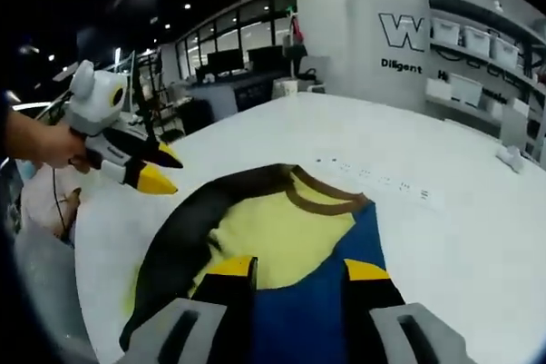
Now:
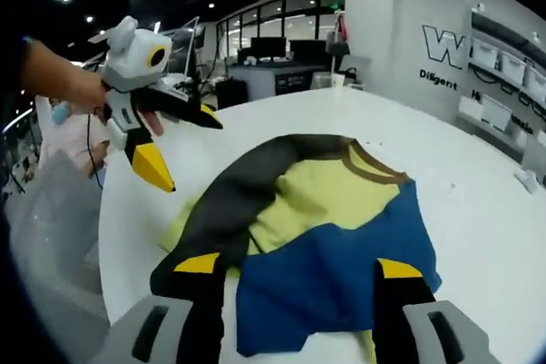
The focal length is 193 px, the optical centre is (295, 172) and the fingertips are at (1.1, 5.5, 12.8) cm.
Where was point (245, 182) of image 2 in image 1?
[175, 246]
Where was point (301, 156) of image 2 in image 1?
[236, 199]
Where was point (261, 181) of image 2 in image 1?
[191, 242]
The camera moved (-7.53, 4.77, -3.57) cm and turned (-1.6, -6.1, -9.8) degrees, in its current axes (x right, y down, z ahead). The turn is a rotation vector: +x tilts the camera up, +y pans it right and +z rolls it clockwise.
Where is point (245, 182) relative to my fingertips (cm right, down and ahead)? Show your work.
In image 1: (175, 246)
Lens distortion: too large to triangulate
Depth by eye ≈ 25.4 cm
Right of the camera ≈ -6.8 cm
Down from the camera ≈ 1.5 cm
Offset = (right, down, depth) − fingertips = (-6.8, 1.5, 25.4) − (1.1, 5.5, 12.8) = (-7.9, -4.0, 12.6) cm
Between the fingers? no
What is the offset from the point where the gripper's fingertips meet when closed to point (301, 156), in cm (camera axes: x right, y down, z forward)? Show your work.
In image 1: (236, 199)
Lens distortion: small
Corrected for the turn = (236, 199) rotated by (1.6, 6.1, 9.8) degrees = (255, 185)
Shift in x = 255 − 301 = -46 px
Pixels from centre = 255 − 295 = -40 px
Depth = (focal length × move right − pixels from centre × move ahead) ÷ shift = (193 × (-7.53) − (-40) × (-3.57)) ÷ (-46) = (-1453.29 − 142.8) ÷ (-46) = -1596.09 ÷ (-46) = 34.7 cm
Right of the camera = (x − centre x) × depth ÷ focal length = (301 − 295) × 34.7 ÷ 193 = 1.1 cm
Down from the camera = (y − centre y) × depth ÷ focal length = (156 − 172) × 34.7 ÷ 193 = -2.9 cm
Offset = (right, down, depth) − fingertips = (1.1, -2.9, 34.7) − (1.1, 5.5, 12.8) = (0.0, -8.4, 21.9) cm
Between the fingers? no
